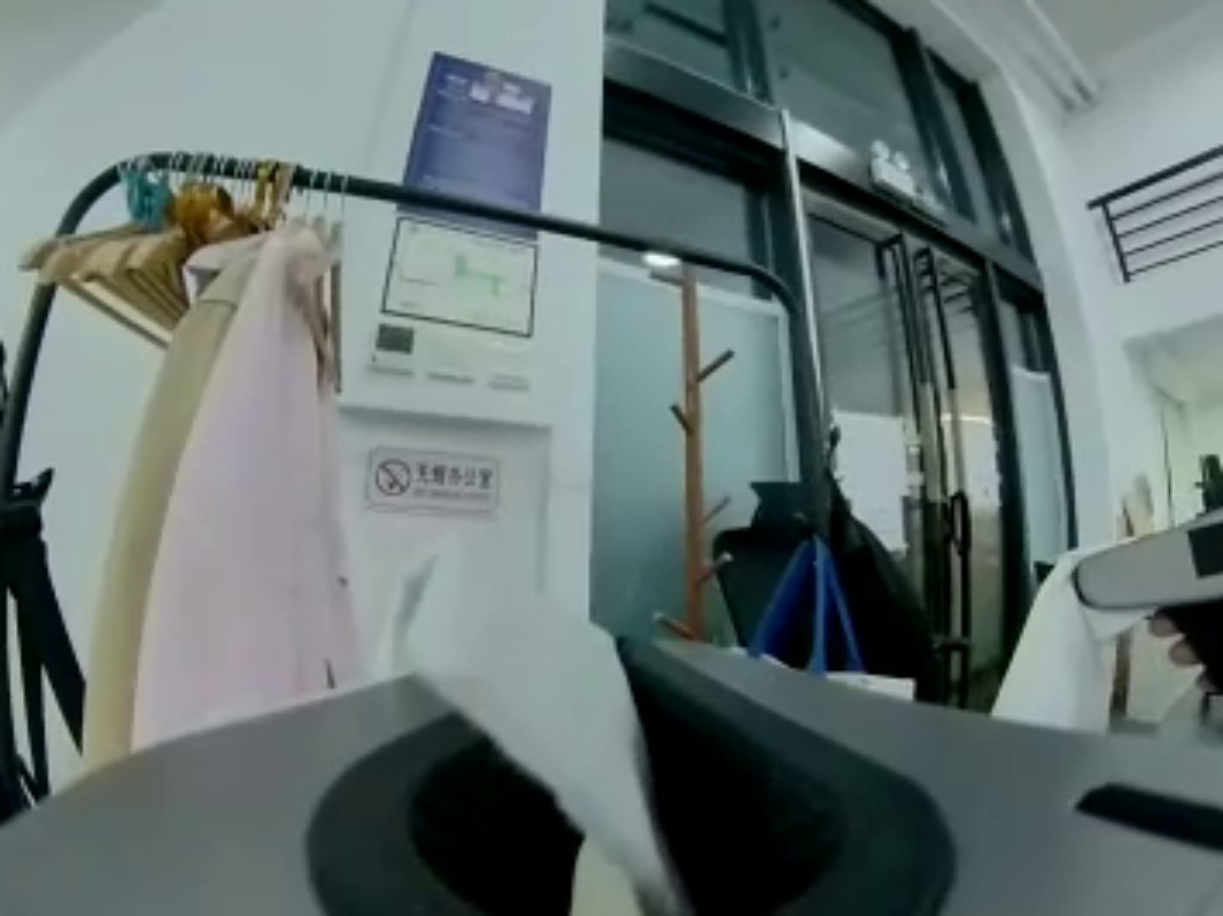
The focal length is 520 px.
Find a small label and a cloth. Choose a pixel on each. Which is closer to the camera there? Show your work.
Small label: at (411, 480), depth: about 92.9 cm
Cloth: at (249, 600), depth: about 26.5 cm
Compare the depths: 26.5 < 92.9
Closer: cloth
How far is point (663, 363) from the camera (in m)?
1.649
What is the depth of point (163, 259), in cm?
32.6
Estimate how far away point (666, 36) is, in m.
2.145
